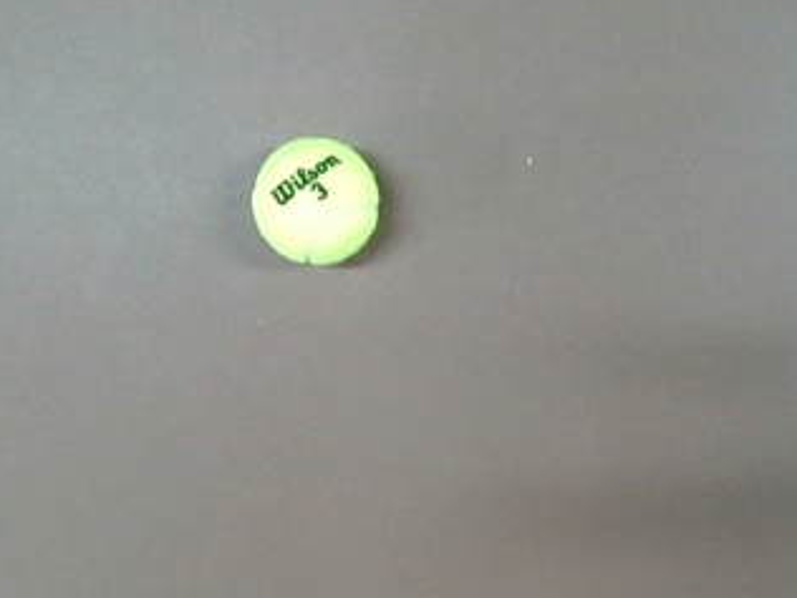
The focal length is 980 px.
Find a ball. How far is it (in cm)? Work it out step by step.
Position in the image: (316, 200)
Opposite edges: (250, 201), (382, 201)
Apparent size = 382 − 250 = 132 px
True size ≈ 7.0 cm
Depth = focal length × true size / apparent size = 980 × 7.0 / 132 = 52.0 cm
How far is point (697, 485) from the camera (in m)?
0.597
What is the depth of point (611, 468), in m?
0.596
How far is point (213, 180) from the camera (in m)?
0.569
